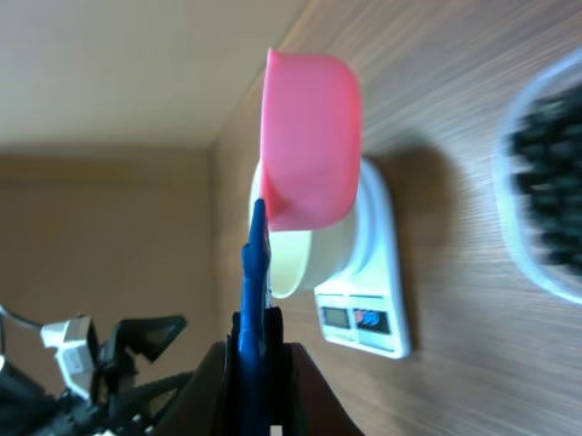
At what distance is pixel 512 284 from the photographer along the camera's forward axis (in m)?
0.29

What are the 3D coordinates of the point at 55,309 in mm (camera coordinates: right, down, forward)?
(-619, 241, 981)

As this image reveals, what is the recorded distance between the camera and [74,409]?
38.1 centimetres

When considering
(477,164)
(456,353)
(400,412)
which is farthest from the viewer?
(400,412)

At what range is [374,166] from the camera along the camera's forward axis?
0.42 m

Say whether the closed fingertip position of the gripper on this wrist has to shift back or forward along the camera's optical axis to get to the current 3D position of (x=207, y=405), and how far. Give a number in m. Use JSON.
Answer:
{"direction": "back", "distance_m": 0.031}

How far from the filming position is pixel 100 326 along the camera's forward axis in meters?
1.02

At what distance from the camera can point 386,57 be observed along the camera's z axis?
0.42m

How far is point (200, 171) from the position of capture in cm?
117.8

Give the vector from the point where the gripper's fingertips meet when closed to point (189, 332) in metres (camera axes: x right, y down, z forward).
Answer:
(-0.284, 0.295, 1.015)

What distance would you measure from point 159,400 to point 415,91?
38.5 cm

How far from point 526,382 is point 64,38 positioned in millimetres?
724

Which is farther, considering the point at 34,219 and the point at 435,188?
the point at 34,219

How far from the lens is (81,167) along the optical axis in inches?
41.20

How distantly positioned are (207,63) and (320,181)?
25.84 inches

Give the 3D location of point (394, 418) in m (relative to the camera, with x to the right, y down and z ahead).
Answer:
(0.108, 0.210, 0.418)

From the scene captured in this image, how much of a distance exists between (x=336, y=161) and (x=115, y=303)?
41.62 inches

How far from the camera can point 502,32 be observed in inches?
11.62

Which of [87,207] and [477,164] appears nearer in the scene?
[477,164]

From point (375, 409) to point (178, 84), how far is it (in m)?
0.67

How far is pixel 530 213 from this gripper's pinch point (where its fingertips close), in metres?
0.17

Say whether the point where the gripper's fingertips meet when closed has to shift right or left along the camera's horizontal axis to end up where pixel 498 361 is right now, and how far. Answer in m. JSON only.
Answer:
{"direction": "right", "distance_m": 0.163}

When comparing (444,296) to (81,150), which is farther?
(81,150)

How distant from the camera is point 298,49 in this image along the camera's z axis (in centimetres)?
60.2

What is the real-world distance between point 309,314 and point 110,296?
27.02 inches

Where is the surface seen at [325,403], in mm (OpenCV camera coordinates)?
(6, 31, 65)

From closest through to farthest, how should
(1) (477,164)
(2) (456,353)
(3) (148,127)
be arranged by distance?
(1) (477,164) < (2) (456,353) < (3) (148,127)
